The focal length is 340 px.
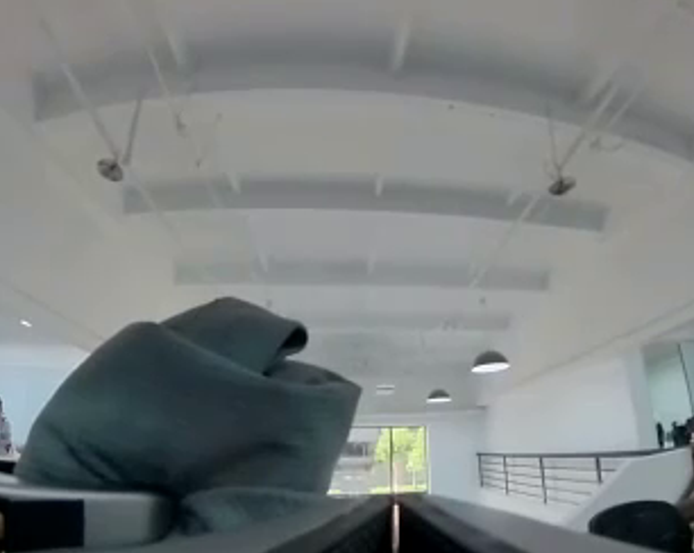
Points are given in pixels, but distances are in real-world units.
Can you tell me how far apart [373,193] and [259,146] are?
1.186 m

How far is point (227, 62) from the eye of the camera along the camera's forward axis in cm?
220.9

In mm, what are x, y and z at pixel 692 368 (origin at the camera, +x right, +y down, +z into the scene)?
(4602, 1110, 3100)

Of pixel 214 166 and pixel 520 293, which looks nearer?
pixel 214 166

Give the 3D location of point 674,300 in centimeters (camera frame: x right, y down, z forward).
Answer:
(317.4, 13.9, 245.0)

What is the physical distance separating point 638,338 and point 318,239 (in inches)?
152.71

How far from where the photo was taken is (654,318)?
2.688 meters

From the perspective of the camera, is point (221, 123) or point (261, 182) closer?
point (221, 123)

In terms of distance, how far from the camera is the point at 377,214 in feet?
12.153

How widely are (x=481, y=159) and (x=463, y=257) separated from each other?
166.2cm

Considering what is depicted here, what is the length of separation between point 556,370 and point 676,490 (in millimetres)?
2601

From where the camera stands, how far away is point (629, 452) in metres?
2.795

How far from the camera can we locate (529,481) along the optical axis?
445.4 centimetres

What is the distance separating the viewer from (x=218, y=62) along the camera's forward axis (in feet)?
7.234

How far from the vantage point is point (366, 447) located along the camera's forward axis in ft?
20.705

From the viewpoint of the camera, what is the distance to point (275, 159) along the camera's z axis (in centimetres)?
314.1

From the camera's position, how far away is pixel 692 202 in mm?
2309

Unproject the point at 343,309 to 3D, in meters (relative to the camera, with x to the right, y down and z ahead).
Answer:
(-0.058, 0.503, 5.256)

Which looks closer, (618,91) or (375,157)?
(618,91)

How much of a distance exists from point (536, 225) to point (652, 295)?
5.026 feet

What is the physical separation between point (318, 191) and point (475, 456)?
18.925 feet

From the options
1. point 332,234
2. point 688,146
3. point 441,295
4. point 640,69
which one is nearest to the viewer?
point 640,69

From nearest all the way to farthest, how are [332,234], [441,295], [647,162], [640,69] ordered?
[640,69] < [647,162] < [332,234] < [441,295]
